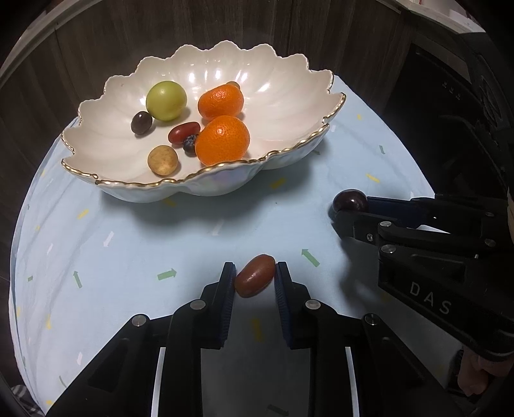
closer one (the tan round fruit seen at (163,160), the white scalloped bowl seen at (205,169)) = white scalloped bowl
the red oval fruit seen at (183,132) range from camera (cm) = 16.7
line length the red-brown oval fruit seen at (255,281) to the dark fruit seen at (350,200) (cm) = 8.5
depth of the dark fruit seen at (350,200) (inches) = 5.0
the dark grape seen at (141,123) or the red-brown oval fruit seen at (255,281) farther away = dark grape
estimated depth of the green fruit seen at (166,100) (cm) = 16.8
